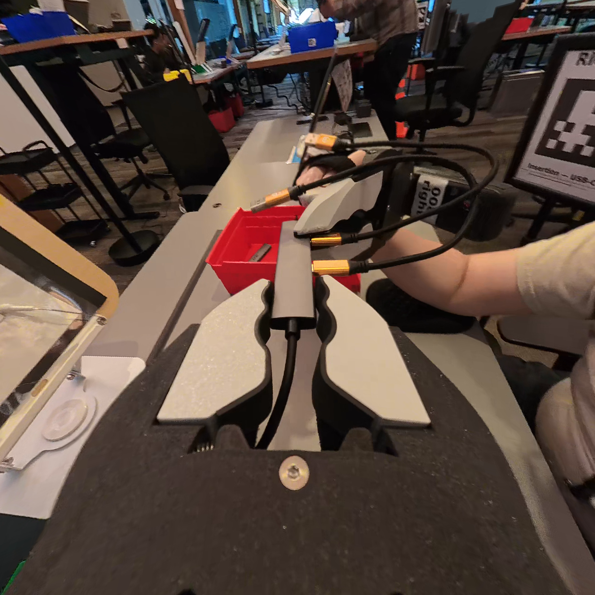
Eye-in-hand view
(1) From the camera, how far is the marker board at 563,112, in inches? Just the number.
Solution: 22.3
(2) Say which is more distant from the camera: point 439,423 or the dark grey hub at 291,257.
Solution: dark grey hub at 291,257
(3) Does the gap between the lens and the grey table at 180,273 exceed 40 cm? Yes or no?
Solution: Yes
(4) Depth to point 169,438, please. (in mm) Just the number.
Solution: 58
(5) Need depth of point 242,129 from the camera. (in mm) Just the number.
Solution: 4129
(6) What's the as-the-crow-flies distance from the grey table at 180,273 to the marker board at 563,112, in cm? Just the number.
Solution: 97.1
